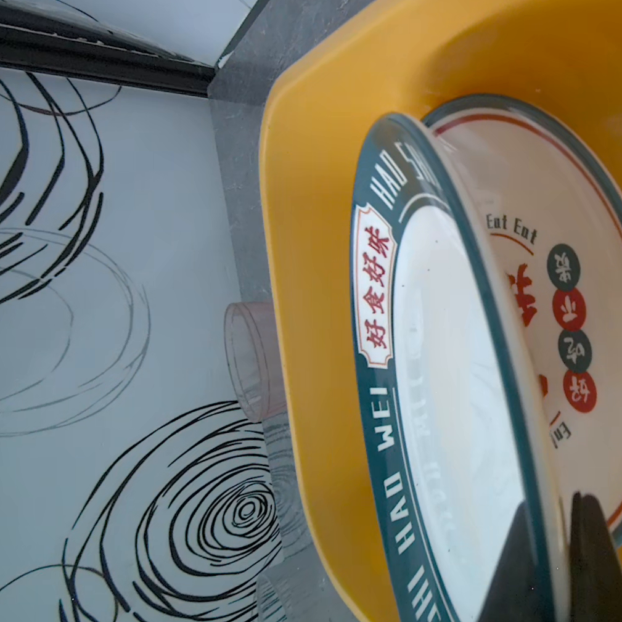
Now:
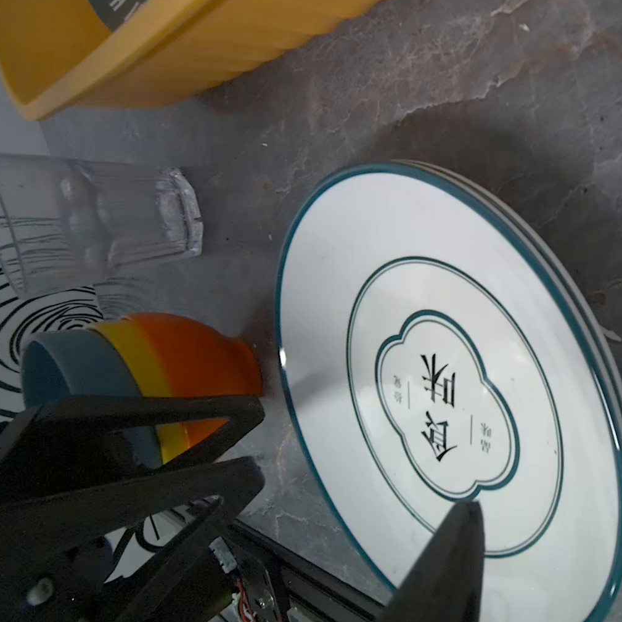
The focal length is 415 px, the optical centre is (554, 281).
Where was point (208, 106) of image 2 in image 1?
hidden
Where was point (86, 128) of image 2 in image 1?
hidden
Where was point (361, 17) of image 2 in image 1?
out of view
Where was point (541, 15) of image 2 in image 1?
out of view
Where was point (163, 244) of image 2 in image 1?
hidden
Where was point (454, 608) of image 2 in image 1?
on the gripper
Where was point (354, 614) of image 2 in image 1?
out of view
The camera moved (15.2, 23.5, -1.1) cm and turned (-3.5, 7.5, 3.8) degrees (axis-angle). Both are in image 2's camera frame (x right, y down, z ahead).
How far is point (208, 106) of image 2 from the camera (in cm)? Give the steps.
Match in image 1: hidden, so can't triangulate
Depth by eye ≈ 27.0 cm
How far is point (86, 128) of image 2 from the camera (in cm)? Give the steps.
Match in image 1: hidden, so can't triangulate
Depth by eye ≈ 40.9 cm
